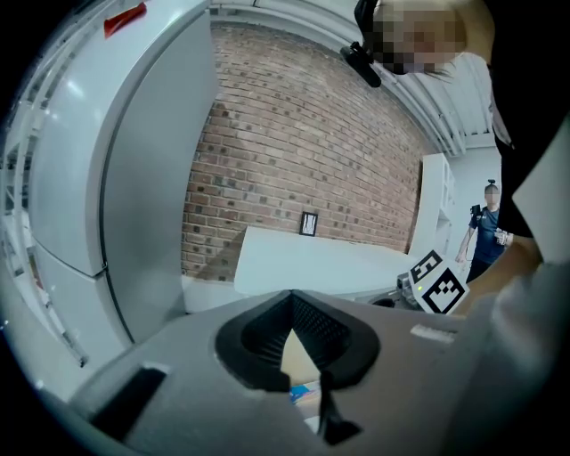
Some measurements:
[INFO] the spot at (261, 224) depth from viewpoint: 80.0 cm.
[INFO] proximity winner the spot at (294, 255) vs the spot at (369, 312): The spot at (369, 312).
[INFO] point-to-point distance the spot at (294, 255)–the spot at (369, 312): 39.7 cm.
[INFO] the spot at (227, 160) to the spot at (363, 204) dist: 102.2 cm.
